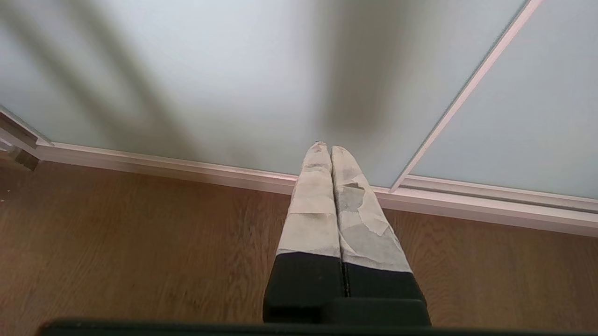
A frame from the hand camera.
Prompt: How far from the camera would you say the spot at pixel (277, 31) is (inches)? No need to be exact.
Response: 14

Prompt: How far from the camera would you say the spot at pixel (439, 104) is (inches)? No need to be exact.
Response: 16

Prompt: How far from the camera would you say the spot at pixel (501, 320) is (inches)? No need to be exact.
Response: 27

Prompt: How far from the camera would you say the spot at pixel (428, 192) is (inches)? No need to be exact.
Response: 27

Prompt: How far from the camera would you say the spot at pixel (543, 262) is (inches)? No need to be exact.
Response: 29

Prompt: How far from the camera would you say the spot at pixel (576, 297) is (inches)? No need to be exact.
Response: 28

